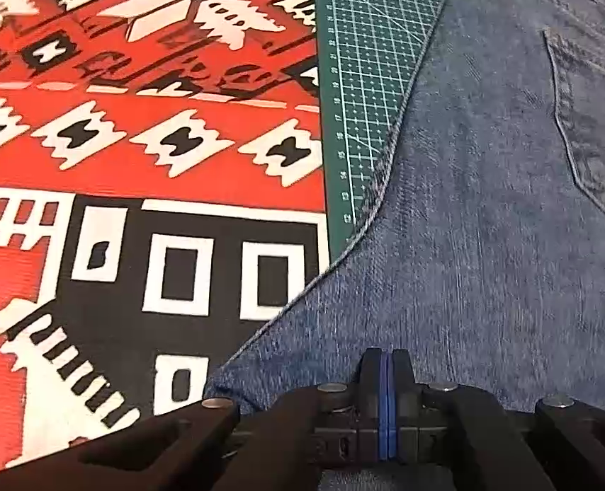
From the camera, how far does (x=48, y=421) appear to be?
149 mm

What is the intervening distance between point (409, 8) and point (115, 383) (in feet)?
0.809

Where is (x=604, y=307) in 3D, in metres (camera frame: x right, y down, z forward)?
(0.125, 0.027, 0.193)

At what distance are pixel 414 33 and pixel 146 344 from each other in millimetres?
209

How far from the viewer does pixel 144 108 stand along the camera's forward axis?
0.697ft

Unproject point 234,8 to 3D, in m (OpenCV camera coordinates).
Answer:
(-0.038, -0.122, 0.253)

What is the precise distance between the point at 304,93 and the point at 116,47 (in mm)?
93

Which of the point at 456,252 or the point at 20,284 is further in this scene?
the point at 456,252

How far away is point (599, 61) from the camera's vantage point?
25.5 cm

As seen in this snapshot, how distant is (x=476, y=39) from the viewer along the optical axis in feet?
0.787

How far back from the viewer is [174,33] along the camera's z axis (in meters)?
0.237

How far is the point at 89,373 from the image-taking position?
0.159 meters

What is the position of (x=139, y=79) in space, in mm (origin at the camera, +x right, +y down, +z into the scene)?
(-74, -72, 220)

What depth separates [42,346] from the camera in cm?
16.0

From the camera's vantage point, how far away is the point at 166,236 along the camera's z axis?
0.187 m

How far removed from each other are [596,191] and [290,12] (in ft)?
0.590

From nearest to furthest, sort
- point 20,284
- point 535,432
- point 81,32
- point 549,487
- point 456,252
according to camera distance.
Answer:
1. point 549,487
2. point 535,432
3. point 20,284
4. point 456,252
5. point 81,32

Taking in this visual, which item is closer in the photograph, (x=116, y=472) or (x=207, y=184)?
(x=116, y=472)

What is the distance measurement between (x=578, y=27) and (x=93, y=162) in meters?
0.274

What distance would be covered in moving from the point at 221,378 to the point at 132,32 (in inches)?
6.90

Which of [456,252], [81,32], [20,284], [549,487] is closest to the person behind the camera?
[549,487]

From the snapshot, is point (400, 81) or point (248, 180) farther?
point (400, 81)

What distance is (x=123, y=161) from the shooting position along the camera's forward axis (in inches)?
7.83
